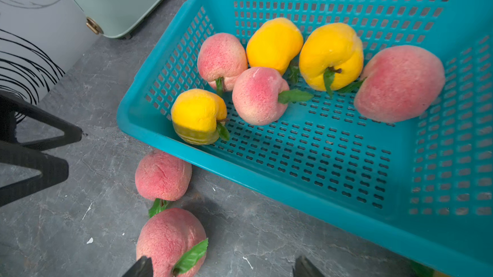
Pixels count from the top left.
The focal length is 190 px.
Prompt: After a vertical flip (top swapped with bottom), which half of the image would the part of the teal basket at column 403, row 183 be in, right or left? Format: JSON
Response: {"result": "right"}

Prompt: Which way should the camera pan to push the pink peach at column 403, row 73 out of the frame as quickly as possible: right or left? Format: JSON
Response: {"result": "left"}

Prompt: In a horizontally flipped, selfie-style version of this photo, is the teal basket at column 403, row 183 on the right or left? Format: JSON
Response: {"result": "left"}

